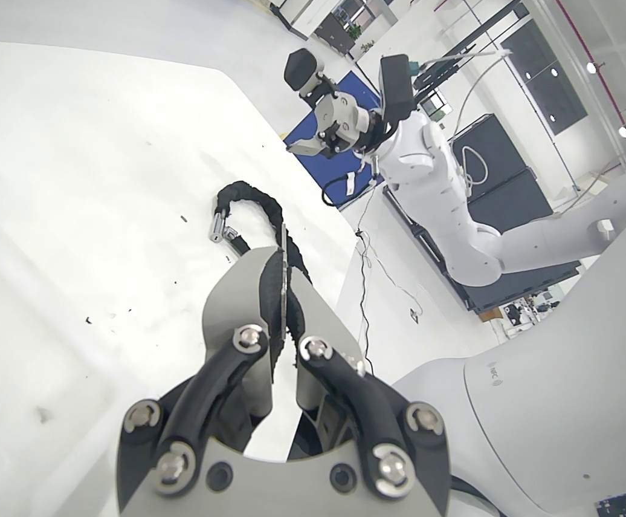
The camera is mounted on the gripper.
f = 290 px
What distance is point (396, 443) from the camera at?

7 cm.

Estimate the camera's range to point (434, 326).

316 cm.

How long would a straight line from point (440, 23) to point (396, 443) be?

681 cm.

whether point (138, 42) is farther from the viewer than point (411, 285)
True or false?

False.

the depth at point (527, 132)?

502 cm.

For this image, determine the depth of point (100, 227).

28 cm.

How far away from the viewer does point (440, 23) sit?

509 cm.

